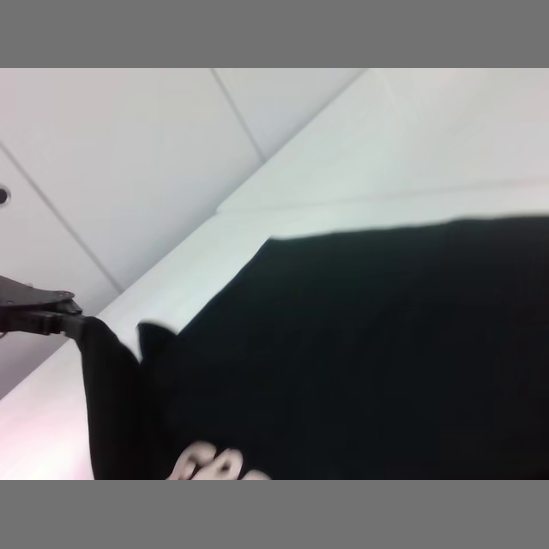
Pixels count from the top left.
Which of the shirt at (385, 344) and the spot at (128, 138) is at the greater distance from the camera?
That would be the spot at (128, 138).

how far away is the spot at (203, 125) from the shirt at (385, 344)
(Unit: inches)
28.1 in

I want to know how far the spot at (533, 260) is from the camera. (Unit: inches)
I'd estimate 16.1 in.

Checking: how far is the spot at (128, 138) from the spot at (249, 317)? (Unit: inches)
Looks like 20.4 in.

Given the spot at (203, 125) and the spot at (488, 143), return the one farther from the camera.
The more distant is the spot at (203, 125).

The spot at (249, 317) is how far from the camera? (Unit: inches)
Maybe 22.6 in.

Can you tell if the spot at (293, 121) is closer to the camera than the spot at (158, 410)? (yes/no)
no

